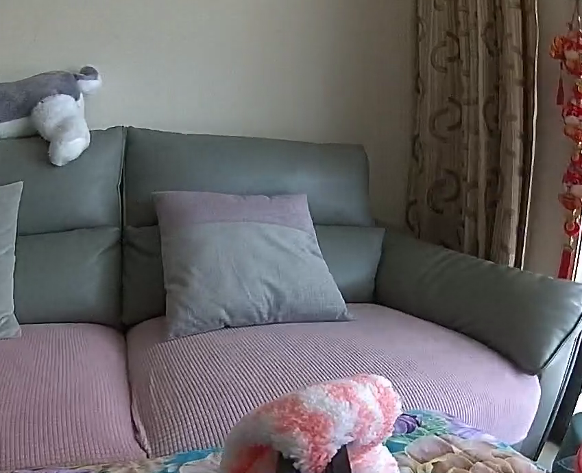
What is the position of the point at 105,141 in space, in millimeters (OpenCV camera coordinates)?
(-502, -283, 1070)

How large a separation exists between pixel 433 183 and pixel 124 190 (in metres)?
1.153

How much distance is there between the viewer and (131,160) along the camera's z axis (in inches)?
43.41

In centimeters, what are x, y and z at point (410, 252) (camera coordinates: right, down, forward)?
(35.9, 3.9, 123.6)

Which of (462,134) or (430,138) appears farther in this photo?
(430,138)

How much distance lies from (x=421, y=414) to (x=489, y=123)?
1.061 m

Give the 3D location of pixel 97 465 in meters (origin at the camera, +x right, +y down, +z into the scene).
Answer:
(-0.221, 0.240, 0.380)

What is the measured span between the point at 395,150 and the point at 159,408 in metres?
1.452

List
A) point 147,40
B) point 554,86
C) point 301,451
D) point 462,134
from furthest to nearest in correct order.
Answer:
1. point 462,134
2. point 147,40
3. point 554,86
4. point 301,451

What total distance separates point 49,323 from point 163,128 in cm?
73.1

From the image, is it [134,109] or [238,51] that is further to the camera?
[238,51]

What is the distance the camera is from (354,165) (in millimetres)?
1387

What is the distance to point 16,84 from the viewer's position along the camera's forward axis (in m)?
0.973

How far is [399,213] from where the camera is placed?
69.47 inches

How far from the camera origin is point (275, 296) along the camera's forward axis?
874 mm

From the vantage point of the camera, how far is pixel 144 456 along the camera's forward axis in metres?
0.462

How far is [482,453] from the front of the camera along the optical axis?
0.424 meters

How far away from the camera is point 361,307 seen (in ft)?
3.558

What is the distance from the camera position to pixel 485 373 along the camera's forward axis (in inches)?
28.55

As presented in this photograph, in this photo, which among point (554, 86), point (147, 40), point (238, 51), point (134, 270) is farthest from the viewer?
point (238, 51)

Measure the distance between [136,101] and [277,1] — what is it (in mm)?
641

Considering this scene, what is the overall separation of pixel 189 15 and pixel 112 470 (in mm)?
1391

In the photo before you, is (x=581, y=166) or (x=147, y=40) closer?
(x=581, y=166)
